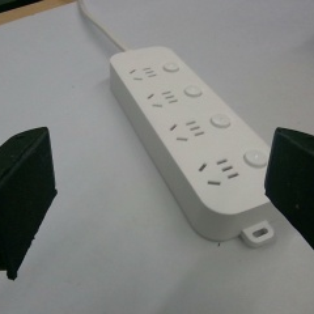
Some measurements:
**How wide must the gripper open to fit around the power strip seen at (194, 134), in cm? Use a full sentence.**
The physical width of the power strip seen at (194, 134) comes out to 7.4 cm.

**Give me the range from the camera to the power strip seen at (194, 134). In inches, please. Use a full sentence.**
The distance from the camera to the power strip seen at (194, 134) is 8.1 in.

